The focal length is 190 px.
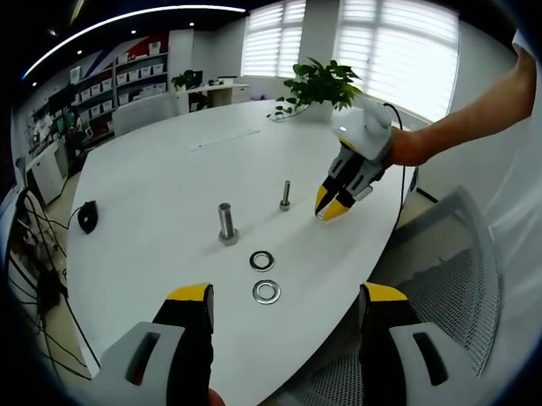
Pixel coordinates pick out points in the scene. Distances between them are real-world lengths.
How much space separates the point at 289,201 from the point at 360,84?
2.725m

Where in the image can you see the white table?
(158,175)

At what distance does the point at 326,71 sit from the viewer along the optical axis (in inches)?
31.03

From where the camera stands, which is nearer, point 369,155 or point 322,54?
point 369,155

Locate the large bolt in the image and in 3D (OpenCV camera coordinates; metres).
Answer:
(226, 222), at (-0.064, 0.028, 0.263)

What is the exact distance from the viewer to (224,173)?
447mm

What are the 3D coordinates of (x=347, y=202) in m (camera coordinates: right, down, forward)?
(0.118, -0.001, 0.272)

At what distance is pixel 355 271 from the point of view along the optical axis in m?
0.255

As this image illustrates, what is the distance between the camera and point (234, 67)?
3.401m

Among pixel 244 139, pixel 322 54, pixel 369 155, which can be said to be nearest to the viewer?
pixel 369 155

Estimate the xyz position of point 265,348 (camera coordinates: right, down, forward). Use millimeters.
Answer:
(-9, 169, 168)

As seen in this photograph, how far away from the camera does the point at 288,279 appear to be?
245mm

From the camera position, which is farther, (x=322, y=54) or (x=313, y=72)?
(x=322, y=54)

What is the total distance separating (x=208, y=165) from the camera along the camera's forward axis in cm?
47.5

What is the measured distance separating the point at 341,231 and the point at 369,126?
19.3cm

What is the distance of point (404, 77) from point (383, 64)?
1.149 feet

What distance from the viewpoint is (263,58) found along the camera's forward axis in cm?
295.7

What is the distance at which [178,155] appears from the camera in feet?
1.708

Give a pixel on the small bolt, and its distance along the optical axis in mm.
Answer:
(284, 200), 346 mm

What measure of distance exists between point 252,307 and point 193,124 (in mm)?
848
